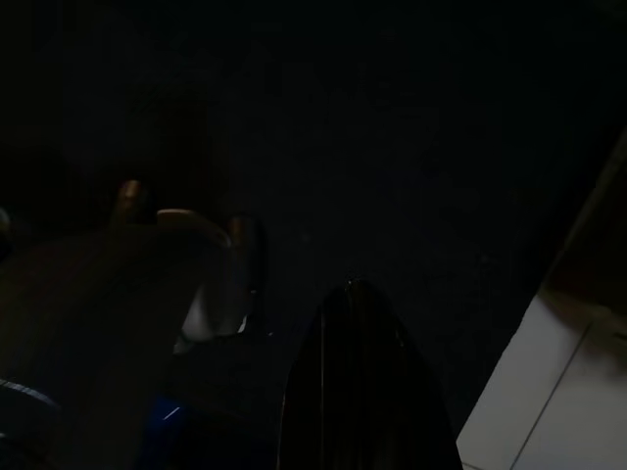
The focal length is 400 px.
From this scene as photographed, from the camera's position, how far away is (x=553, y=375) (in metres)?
0.671

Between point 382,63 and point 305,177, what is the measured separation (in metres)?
0.202

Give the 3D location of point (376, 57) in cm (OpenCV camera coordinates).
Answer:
(9.2, -25.3, 57.8)

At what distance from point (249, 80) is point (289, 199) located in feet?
0.613

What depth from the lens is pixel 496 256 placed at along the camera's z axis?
632 millimetres

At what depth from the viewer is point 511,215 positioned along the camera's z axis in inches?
24.36

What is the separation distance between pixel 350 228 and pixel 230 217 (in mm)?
190

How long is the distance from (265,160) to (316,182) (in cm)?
8.7

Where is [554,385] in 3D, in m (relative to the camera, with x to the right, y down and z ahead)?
(0.412, 0.265, 0.675)

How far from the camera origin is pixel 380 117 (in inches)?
23.44

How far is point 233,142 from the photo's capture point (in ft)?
2.002

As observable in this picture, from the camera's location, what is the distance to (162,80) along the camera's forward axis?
59.9cm

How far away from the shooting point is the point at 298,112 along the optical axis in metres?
0.598

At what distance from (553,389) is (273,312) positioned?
49.5cm

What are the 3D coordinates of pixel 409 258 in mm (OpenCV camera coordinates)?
(153, 46, 640)

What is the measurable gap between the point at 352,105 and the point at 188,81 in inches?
9.79

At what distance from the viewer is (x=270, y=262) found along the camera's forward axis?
2.112 ft

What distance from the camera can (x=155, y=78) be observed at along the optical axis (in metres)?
0.599
